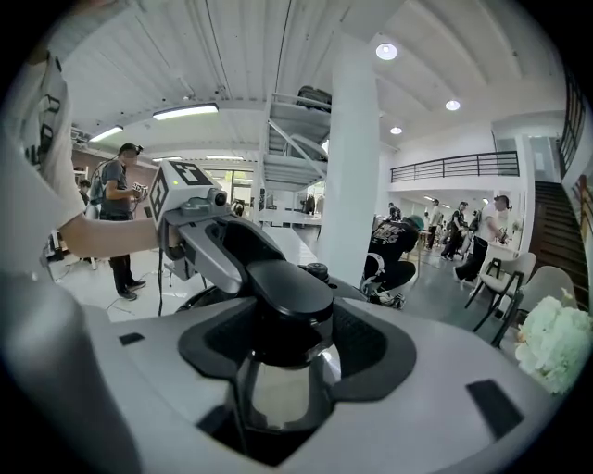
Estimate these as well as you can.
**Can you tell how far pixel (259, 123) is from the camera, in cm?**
260.5 centimetres

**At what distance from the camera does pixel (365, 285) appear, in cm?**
122.3 centimetres

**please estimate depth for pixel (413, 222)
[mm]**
1158 millimetres

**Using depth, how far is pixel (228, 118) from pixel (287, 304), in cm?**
358.5 centimetres

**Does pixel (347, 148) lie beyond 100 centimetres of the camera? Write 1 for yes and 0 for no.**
0

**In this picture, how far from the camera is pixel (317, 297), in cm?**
10.2 centimetres

